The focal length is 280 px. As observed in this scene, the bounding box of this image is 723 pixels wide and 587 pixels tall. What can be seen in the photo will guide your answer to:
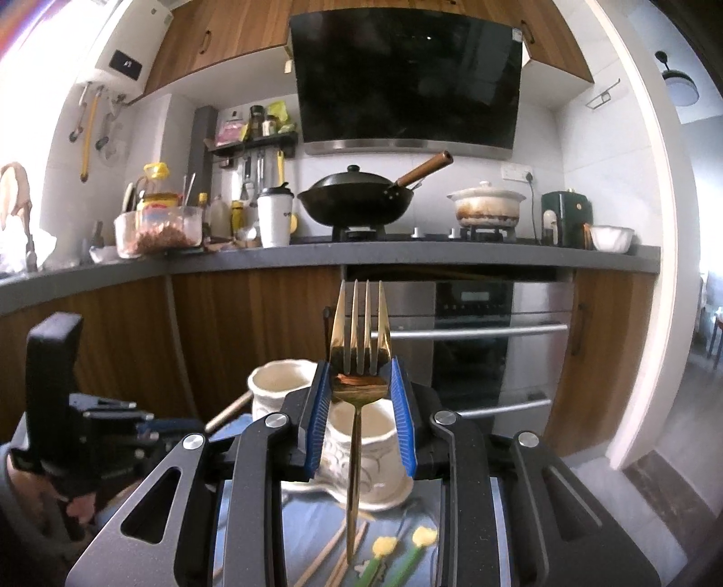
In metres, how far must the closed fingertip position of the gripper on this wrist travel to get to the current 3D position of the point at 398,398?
0.036

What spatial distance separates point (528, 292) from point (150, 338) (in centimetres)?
92.9

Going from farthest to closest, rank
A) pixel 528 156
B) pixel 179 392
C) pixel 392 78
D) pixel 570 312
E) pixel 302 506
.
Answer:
pixel 528 156 → pixel 392 78 → pixel 179 392 → pixel 570 312 → pixel 302 506

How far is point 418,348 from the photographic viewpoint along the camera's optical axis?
0.614 meters

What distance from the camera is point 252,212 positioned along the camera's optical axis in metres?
1.087

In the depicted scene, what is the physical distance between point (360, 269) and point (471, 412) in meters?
0.437

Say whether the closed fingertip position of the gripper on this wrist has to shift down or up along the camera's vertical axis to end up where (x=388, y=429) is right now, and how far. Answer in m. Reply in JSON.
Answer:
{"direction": "down", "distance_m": 0.097}

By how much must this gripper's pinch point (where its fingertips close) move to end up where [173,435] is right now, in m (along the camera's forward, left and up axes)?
(0.029, 0.146, -0.069)

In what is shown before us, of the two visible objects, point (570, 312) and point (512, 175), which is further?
point (512, 175)

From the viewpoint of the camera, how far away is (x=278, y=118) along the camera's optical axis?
3.113 feet

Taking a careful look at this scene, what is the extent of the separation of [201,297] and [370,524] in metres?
0.624

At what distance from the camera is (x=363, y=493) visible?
232 mm

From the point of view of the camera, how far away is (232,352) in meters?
0.644

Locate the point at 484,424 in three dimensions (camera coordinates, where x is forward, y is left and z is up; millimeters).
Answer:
(642, -329, -338)

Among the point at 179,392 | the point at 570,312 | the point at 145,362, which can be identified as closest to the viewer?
the point at 145,362

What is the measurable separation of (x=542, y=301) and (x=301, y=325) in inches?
22.98

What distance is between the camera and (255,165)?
3.408 feet

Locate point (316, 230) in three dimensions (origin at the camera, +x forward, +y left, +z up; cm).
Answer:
(112.4, 19.1, 28.2)

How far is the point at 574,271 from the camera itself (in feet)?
1.857

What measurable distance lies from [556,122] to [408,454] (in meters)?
1.617

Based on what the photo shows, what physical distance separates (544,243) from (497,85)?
675mm

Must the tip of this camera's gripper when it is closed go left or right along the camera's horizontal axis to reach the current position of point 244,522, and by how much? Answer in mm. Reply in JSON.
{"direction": "left", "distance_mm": 26}

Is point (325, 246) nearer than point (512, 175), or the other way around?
point (325, 246)

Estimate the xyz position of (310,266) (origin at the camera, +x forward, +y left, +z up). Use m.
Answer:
(0.593, 0.111, 0.069)

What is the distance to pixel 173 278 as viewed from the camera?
2.027 ft

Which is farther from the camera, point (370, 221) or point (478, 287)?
point (370, 221)

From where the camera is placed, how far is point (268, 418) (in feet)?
0.260
